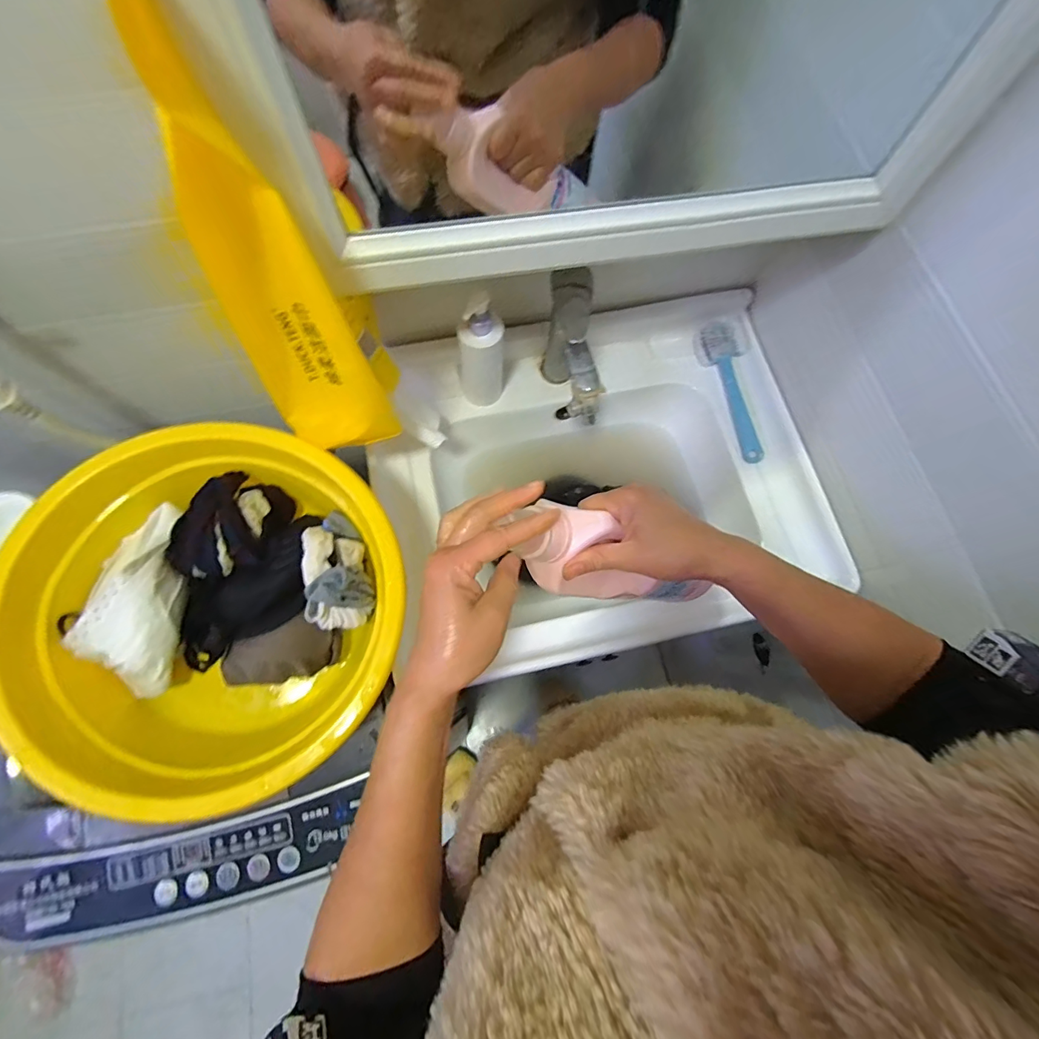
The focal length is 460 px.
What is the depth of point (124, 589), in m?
0.44
